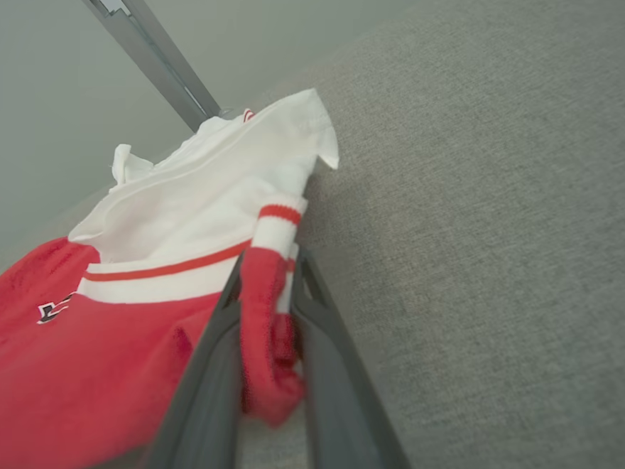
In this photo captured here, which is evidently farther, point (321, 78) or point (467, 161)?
point (321, 78)

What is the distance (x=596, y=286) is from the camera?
0.430ft

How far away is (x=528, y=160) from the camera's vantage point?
169 mm

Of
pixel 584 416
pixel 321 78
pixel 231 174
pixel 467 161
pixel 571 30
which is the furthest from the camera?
pixel 321 78

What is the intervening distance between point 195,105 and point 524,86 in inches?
22.32

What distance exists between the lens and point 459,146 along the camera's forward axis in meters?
0.188

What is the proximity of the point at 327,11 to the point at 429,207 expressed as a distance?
523 millimetres

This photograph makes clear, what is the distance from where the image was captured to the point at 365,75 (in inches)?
10.52

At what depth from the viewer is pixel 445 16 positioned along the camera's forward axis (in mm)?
275

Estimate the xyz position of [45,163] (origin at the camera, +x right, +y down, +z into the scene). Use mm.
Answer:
(-546, -145, 640)

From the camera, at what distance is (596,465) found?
4.22 inches

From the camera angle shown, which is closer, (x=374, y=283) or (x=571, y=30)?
(x=374, y=283)

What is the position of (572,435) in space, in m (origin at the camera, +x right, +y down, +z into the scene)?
(0.076, 0.059, 0.112)

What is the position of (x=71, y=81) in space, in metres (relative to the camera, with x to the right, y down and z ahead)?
(-0.416, -0.267, 0.544)

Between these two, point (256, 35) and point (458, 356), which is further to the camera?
point (256, 35)

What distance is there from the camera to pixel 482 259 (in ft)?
0.493

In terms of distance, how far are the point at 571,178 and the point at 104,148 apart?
728mm

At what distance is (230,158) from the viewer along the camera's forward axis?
15.1 centimetres

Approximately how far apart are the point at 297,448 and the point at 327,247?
89 mm

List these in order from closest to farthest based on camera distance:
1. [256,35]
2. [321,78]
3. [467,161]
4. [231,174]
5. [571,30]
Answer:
[231,174], [467,161], [571,30], [321,78], [256,35]

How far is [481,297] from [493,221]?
0.035 metres

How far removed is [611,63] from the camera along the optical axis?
7.29 inches
